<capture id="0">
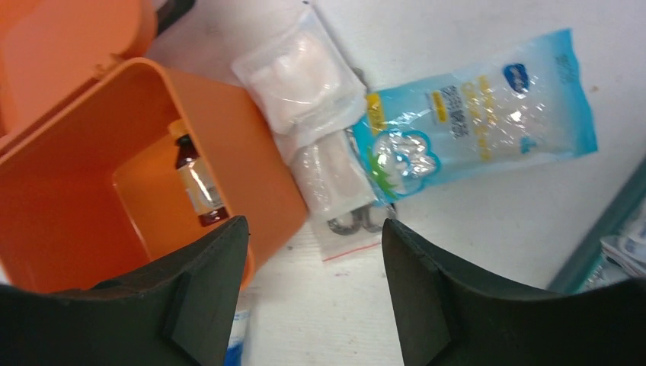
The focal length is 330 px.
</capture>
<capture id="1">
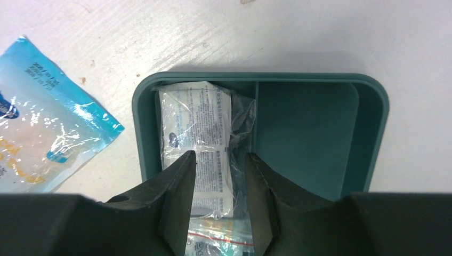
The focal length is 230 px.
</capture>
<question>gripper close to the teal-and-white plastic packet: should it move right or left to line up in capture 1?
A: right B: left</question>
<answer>B</answer>
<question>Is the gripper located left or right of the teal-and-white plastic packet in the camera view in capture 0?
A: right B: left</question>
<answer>B</answer>
